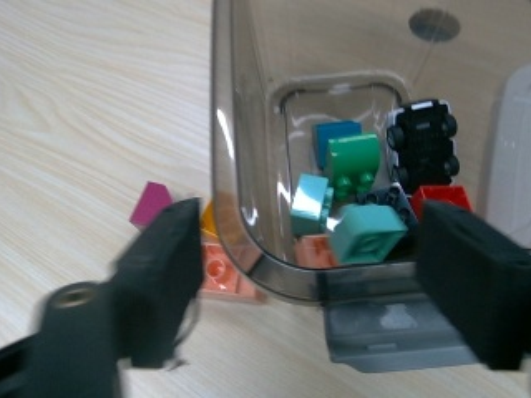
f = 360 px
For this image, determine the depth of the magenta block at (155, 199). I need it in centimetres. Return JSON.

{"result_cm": 24}

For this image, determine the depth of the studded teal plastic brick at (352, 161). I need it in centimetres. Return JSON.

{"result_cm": 23}

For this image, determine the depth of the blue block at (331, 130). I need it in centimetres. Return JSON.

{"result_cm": 26}

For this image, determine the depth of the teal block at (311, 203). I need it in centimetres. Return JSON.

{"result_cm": 23}

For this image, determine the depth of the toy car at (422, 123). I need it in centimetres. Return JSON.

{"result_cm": 24}

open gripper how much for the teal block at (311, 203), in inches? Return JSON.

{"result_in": 1}

